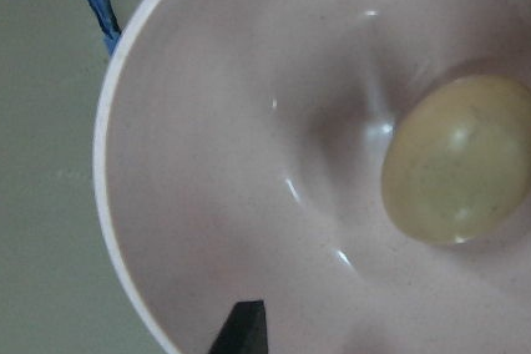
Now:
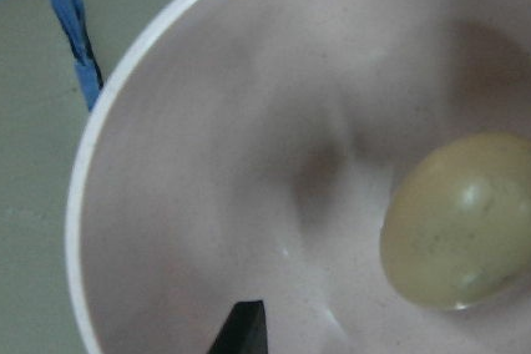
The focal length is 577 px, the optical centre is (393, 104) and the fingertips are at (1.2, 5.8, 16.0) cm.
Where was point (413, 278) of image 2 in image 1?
[414, 217]
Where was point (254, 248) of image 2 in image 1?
[273, 199]
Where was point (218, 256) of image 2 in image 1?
[240, 207]
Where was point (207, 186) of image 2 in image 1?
[224, 143]
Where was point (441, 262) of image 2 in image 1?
[439, 200]
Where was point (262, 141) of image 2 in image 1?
[273, 98]
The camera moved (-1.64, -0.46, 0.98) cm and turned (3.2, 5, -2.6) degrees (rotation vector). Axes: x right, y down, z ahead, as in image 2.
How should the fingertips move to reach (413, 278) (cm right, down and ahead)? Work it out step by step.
Match in image 1: (414, 217)
Lens distortion: small
Without the rotation = (414, 217) rotated by (-3.2, -5, 2.6) degrees = (358, 251)
Parallax in x = 358 - 413 = -55 px
Pixels from centre = 358 - 393 = -35 px
Depth = (focal length * move right - pixels from centre * move ahead) / parallax = (577 * (-1.64) - (-35) * 0.98) / (-55) = (-946.28 - (-34.3)) / (-55) = -911.98 / (-55) = 16.6 cm
Right of the camera = (x - centre x) * depth / focal length = (413 - 393) * 16.6 / 577 = 0.6 cm
Down from the camera = (y - centre y) * depth / focal length = (278 - 104) * 16.6 / 577 = 5.0 cm
From the fingertips = (right, down, depth) - fingertips = (0.6, 5.0, 16.6) - (1.2, 5.8, 16.0) = (-0.6, -0.8, 0.6) cm
Would closing now pinch that exact spot? maybe
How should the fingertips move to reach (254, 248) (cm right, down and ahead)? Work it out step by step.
Match in image 1: (273, 199)
Lens distortion: small
Without the rotation = (273, 199) rotated by (-3.2, -5, 2.6) degrees = (213, 228)
Parallax in x = 213 - 254 = -41 px
Pixels from centre = 213 - 393 = -180 px
Depth = (focal length * move right - pixels from centre * move ahead) / parallax = (577 * (-1.64) - (-180) * 0.98) / (-41) = (-946.28 - (-176.4)) / (-41) = -769.88 / (-41) = 18.8 cm
Right of the camera = (x - centre x) * depth / focal length = (254 - 393) * 18.8 / 577 = -4.5 cm
Down from the camera = (y - centre y) * depth / focal length = (248 - 104) * 18.8 / 577 = 4.7 cm
From the fingertips = (right, down, depth) - fingertips = (-4.5, 4.7, 18.8) - (1.2, 5.8, 16.0) = (-5.7, -1.1, 2.8) cm
Would closing now pinch that exact spot? no
